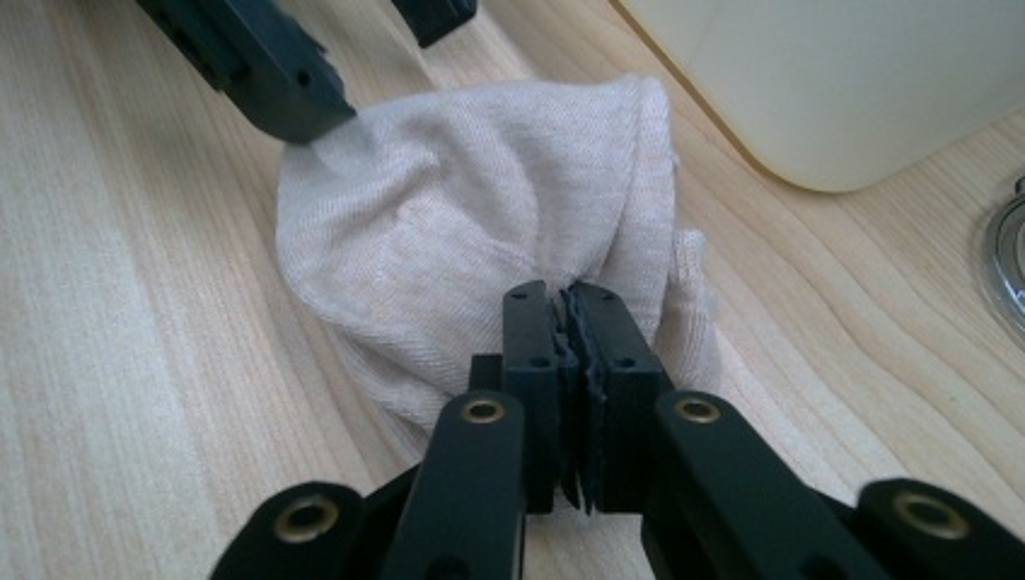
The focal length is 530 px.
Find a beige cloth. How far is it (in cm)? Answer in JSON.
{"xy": [489, 187], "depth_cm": 9.7}
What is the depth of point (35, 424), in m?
0.102
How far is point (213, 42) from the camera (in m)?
0.102
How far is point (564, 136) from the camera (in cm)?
9.5
